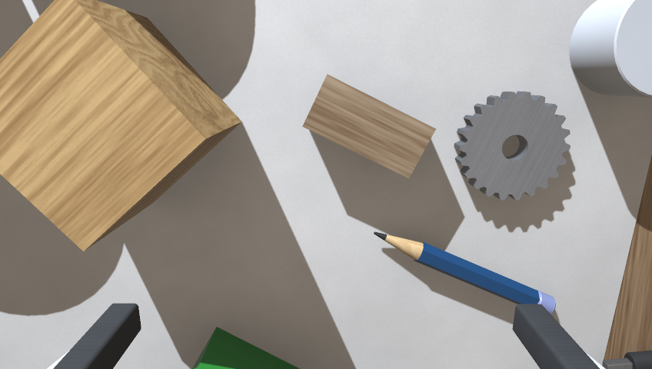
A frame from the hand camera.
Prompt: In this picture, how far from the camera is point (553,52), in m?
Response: About 0.18 metres.

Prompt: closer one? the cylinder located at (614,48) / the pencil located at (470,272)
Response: The cylinder.

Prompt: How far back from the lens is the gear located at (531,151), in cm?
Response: About 18 centimetres.

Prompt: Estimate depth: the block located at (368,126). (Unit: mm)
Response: About 167 millimetres.

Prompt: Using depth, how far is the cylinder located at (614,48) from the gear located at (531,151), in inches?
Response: About 2 inches.

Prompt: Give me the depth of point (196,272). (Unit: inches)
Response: About 8 inches.

